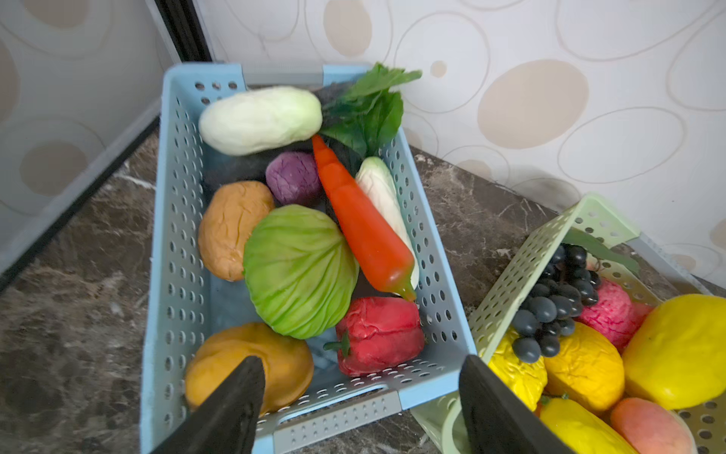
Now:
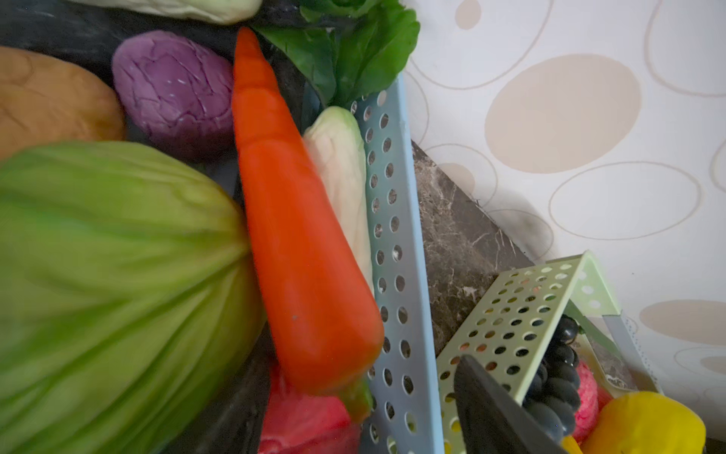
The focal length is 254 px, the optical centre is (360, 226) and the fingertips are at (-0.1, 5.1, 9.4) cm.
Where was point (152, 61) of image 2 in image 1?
[283, 168]
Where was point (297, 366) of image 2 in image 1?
[374, 276]
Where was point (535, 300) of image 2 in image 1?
[548, 240]
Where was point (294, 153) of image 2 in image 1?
[353, 189]
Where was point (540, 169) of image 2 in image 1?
[536, 143]
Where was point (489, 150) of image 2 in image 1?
[490, 142]
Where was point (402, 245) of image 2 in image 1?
[422, 221]
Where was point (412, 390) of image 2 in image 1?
[444, 297]
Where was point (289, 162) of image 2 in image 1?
[352, 194]
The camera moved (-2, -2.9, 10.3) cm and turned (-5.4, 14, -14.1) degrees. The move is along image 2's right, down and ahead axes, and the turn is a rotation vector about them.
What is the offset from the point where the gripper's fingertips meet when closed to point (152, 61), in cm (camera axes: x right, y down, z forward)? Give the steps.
Same point in image 1: (283, 168)
Lens distortion: small
With the camera's turn undone = (283, 168) rotated by (5.4, -14, 14.1) degrees = (228, 107)
Shift in x = 228 - 152 = 76 px
Pixels from centre = 228 - 360 = -132 px
Depth = (focal length × move right - pixels from centre × move ahead) / shift = (254 × (-2) - (-132) × 10.3) / 76 = (-508 - (-1359.6)) / 76 = 851.6 / 76 = 11.2 cm
Right of the camera ≈ -9.2 cm
Down from the camera ≈ -6.8 cm
Offset = (right, down, depth) - fingertips = (-9.2, -6.8, 11.2) - (-0.1, 5.1, 9.4) = (-9.1, -11.9, 1.8) cm
Between the fingers? no
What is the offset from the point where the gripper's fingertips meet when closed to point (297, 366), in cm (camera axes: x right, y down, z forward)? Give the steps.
Same point in image 1: (374, 276)
Lens distortion: small
With the camera's turn undone = (374, 276) rotated by (5.4, -14, 14.1) degrees = (302, 247)
Shift in y = 247 - 366 = -119 px
Pixels from centre = 247 - 226 = 21 px
Depth = (focal length × move down - pixels from centre × move ahead) / shift = (254 × (-2.9) - 21 × 10.3) / (-119) = (-736.6 - 216.3) / (-119) = -952.9 / (-119) = 8.0 cm
Right of the camera ≈ -2.0 cm
Down from the camera ≈ 4.1 cm
Offset = (right, down, depth) - fingertips = (-2.0, 4.1, 8.0) - (-0.1, 5.1, 9.4) = (-1.9, -1.0, -1.4) cm
Between the fingers? maybe
